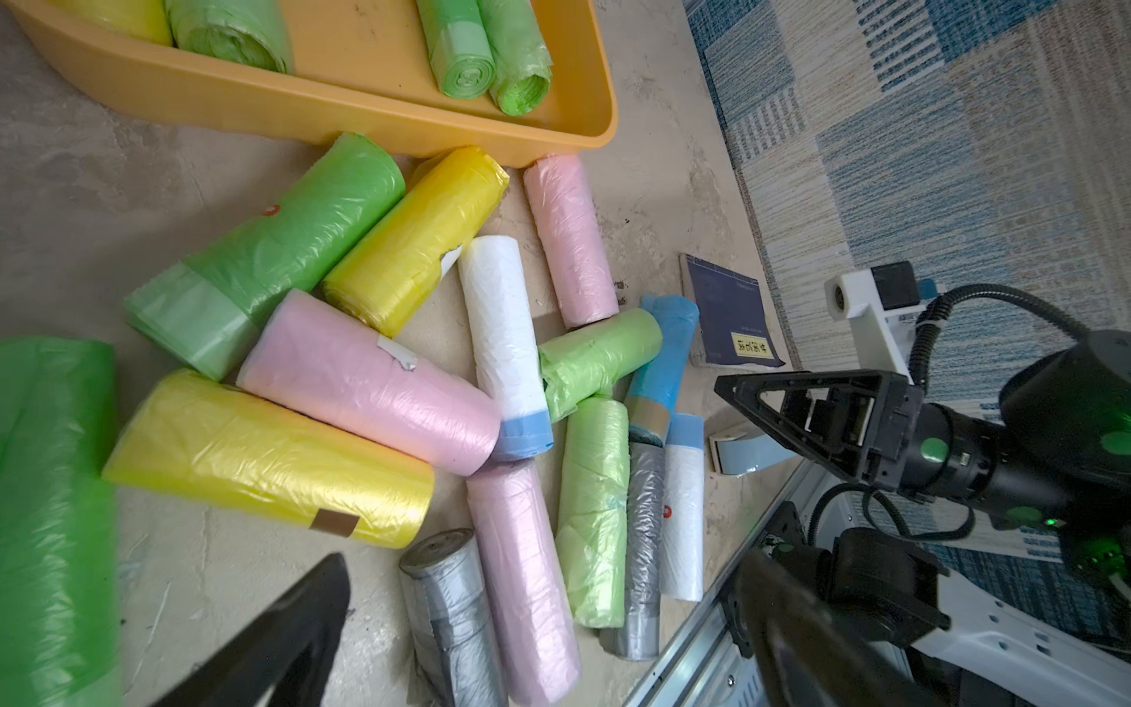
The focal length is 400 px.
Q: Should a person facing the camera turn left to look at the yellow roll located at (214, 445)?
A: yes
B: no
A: B
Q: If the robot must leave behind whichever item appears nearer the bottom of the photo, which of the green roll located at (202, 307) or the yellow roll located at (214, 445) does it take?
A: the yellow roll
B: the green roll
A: B
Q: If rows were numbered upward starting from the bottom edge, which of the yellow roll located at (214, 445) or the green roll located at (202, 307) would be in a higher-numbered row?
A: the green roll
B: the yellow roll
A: A
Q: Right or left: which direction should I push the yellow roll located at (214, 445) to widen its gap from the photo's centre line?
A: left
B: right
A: A
